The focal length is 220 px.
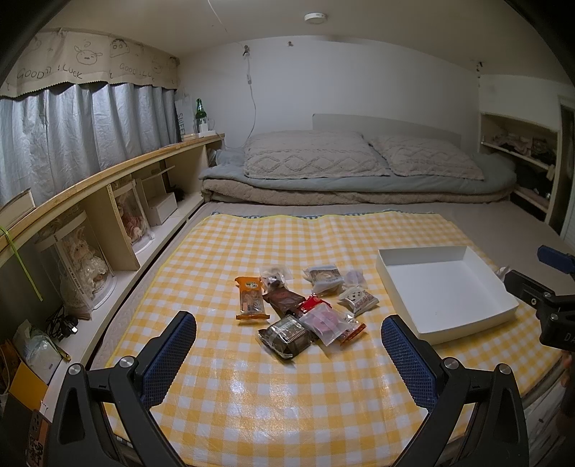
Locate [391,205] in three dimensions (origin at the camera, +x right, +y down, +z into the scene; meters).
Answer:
(0.474, -0.210, 0.946)

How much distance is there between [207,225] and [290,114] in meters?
0.889

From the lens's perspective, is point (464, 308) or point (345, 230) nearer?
point (464, 308)

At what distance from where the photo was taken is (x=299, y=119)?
118.5cm

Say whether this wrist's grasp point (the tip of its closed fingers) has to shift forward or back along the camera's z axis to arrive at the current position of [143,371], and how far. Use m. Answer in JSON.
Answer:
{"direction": "back", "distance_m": 0.068}

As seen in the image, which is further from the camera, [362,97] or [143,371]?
[362,97]

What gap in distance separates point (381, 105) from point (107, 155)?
1.483 meters

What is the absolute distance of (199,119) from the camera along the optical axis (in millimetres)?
1056

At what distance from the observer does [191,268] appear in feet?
1.786

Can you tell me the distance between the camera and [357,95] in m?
1.084

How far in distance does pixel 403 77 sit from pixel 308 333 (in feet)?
5.115

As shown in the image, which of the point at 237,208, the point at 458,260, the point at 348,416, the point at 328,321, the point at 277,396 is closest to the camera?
the point at 348,416

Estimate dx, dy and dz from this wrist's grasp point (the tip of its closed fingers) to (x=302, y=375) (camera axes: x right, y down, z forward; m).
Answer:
(0.023, 0.158, 0.185)

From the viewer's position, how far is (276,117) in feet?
3.875

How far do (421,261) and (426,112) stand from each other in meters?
1.240

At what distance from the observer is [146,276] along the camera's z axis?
53.1cm

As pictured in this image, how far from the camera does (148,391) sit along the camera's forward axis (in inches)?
2.38

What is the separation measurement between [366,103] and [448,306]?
49.39 inches

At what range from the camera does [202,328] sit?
15.46 inches

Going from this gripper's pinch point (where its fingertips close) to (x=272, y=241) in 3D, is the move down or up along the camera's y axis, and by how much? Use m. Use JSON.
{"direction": "up", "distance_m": 0.064}

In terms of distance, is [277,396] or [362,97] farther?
[362,97]

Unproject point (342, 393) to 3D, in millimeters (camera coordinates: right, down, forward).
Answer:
(82, 210, 281)

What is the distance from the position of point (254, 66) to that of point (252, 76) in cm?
6.8

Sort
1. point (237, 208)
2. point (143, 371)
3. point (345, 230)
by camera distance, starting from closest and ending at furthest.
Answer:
point (143, 371), point (345, 230), point (237, 208)

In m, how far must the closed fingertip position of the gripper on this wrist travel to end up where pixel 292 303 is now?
0.301

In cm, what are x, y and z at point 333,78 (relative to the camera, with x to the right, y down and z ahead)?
(27.5, -102.3, 103.6)

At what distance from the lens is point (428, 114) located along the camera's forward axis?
3.587 ft
